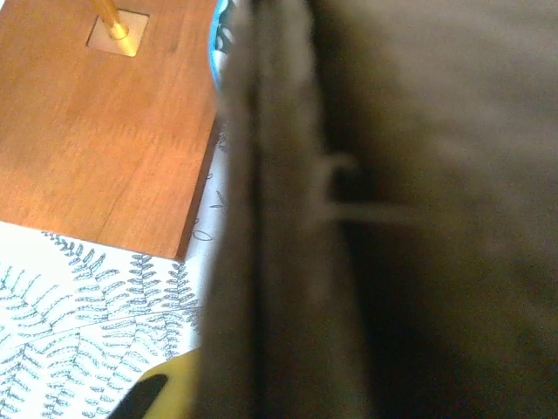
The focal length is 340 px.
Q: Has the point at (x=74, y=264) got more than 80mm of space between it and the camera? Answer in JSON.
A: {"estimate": true}
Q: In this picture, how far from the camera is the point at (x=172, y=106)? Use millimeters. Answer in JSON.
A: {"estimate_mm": 163}
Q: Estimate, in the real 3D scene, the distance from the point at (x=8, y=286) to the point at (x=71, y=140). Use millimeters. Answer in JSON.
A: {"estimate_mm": 75}
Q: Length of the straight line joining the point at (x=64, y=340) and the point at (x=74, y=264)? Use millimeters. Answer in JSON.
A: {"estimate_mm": 35}
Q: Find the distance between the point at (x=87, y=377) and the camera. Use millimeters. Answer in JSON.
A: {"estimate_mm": 152}
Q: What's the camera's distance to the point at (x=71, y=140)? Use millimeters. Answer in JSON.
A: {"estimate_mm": 157}
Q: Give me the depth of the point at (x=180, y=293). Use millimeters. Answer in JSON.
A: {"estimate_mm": 162}
